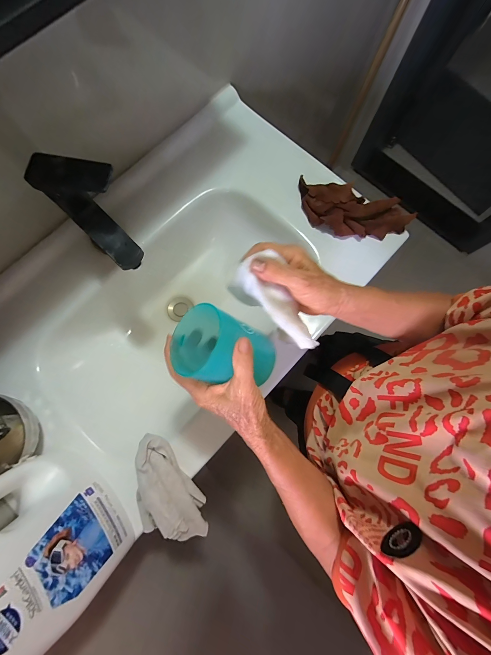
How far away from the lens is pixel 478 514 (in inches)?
6.96

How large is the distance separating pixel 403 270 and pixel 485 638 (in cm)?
164.3

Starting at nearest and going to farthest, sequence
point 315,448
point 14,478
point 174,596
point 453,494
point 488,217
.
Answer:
point 453,494, point 14,478, point 315,448, point 174,596, point 488,217

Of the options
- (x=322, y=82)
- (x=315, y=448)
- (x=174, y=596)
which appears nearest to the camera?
(x=315, y=448)

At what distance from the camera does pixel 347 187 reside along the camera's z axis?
0.464m

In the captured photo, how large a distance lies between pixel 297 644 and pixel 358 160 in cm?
172.3

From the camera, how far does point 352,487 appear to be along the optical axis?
295 millimetres

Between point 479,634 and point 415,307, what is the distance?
282 mm

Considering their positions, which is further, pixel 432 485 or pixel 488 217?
pixel 488 217

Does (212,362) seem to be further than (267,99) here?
No

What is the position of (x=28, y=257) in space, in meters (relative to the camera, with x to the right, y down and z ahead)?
(-0.434, -0.139, 0.520)

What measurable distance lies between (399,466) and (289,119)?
1461mm

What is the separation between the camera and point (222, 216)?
1.623ft

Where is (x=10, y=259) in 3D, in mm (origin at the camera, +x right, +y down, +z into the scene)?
(-471, -137, 522)

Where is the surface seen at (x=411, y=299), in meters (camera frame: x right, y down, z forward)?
(0.215, -0.037, 0.337)

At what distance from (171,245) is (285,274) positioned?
33.4cm

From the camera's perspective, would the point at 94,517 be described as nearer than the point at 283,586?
Yes

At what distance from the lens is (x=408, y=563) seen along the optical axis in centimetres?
19.4

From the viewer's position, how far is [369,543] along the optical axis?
0.744 ft

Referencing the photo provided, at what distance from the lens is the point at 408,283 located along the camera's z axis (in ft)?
5.078

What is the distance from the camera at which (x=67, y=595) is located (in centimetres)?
26.1

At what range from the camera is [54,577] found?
26.0 cm

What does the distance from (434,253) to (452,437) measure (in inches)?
60.21
